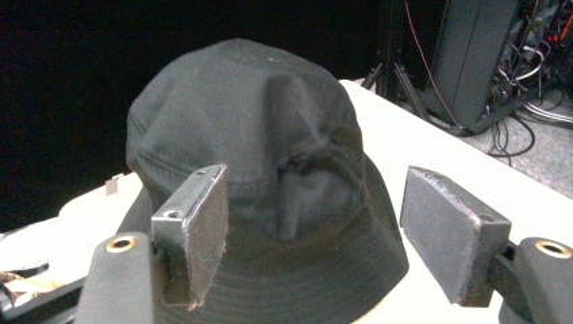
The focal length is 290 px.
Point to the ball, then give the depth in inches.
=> Not in this picture.
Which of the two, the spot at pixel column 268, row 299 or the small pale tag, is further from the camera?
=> The small pale tag.
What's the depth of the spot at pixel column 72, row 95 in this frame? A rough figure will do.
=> About 38 in.
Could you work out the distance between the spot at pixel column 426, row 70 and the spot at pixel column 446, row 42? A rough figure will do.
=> About 6 in.
